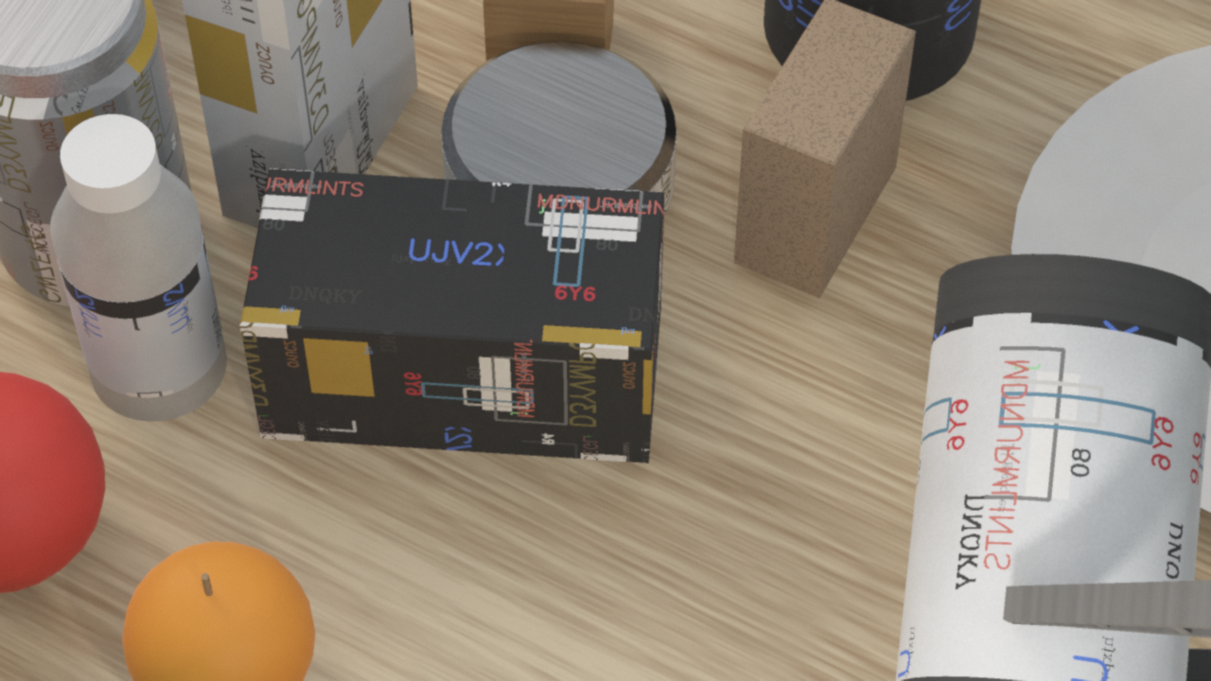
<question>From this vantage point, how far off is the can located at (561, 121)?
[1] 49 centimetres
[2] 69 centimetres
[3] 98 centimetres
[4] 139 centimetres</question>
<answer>3</answer>
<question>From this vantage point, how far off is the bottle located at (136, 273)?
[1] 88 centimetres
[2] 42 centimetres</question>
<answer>1</answer>
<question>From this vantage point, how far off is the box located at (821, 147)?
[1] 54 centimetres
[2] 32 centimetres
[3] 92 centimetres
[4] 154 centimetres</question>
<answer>3</answer>
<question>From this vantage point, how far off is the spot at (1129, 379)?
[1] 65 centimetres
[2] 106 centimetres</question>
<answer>1</answer>
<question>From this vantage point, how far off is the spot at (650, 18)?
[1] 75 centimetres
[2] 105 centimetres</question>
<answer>2</answer>
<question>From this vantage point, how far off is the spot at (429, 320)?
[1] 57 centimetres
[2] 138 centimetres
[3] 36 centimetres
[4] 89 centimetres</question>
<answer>4</answer>
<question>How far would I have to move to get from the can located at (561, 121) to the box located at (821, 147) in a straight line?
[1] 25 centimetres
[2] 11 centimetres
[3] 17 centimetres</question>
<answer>2</answer>
